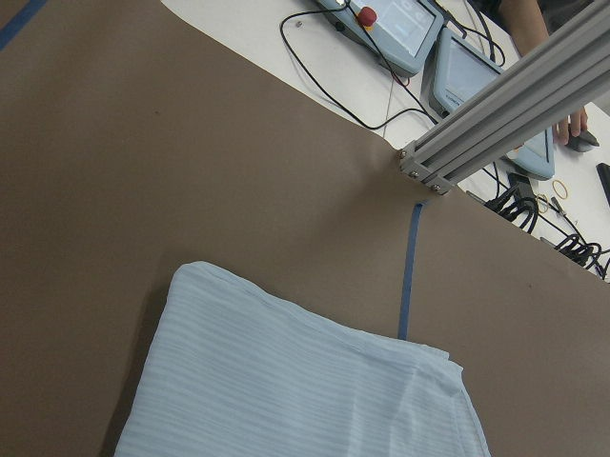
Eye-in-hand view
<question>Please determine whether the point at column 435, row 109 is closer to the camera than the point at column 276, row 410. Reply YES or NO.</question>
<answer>NO.</answer>
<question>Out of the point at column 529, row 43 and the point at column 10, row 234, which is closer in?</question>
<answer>The point at column 10, row 234.</answer>
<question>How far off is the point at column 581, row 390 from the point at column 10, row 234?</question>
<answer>58.9 centimeters.</answer>
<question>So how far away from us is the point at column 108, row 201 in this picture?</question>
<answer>32.5 centimeters.</answer>
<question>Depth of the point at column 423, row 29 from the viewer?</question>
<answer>80.7 centimeters.</answer>
